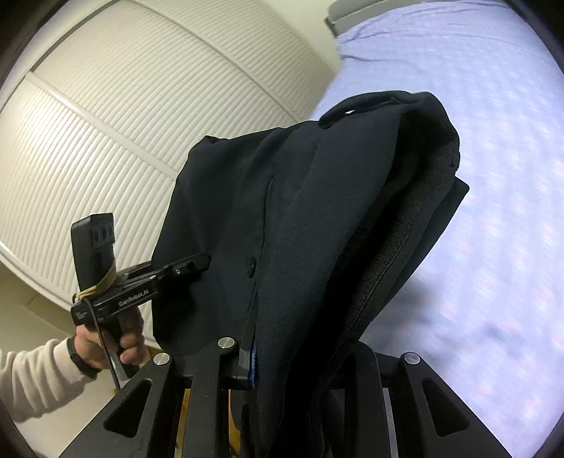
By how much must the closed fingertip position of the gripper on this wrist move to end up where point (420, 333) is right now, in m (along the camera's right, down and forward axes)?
(0.158, 0.072, 0.071)

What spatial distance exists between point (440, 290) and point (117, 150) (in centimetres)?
116.2

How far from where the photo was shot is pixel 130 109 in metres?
0.69

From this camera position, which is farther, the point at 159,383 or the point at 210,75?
the point at 210,75

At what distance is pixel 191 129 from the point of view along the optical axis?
0.92 metres

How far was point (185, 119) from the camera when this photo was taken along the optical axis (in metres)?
0.89

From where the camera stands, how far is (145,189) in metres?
0.82

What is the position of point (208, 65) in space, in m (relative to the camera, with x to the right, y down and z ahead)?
(-0.437, -1.017, 0.890)

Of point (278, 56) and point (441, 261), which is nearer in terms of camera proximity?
point (441, 261)

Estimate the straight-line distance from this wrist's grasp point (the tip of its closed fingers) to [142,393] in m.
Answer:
0.10

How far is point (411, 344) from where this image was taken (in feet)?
0.66

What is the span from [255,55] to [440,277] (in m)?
1.59

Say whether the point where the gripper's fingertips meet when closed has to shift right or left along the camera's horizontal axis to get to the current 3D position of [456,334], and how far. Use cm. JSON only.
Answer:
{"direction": "right", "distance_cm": 19.1}

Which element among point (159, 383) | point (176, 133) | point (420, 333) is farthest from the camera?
point (176, 133)

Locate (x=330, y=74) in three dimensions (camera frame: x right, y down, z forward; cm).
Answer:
(42.0, -149.3, 150.1)

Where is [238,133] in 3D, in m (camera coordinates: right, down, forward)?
(-0.262, -0.606, 1.105)

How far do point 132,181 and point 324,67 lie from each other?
70.09 inches

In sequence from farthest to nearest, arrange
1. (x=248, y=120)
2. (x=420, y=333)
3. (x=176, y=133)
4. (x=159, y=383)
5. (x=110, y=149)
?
(x=248, y=120)
(x=176, y=133)
(x=110, y=149)
(x=420, y=333)
(x=159, y=383)

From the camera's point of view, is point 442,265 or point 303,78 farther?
point 303,78

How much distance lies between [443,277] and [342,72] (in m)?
0.95

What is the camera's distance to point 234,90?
1.03 m

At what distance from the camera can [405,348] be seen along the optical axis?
203 mm

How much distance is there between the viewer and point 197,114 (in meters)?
0.93

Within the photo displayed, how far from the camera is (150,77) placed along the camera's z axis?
2.320ft

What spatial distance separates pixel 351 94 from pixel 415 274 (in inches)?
24.47

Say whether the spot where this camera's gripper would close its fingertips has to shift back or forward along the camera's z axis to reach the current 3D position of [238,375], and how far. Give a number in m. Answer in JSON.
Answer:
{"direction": "back", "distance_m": 0.064}

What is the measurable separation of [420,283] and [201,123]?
1150 millimetres
